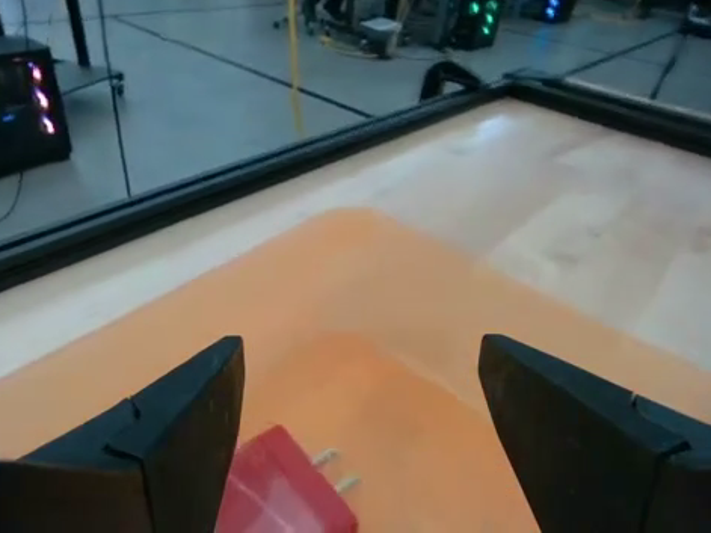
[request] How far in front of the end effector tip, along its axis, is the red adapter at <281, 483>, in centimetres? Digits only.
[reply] 2.6
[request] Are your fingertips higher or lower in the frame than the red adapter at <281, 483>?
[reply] higher
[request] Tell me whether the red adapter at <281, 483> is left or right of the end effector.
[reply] left
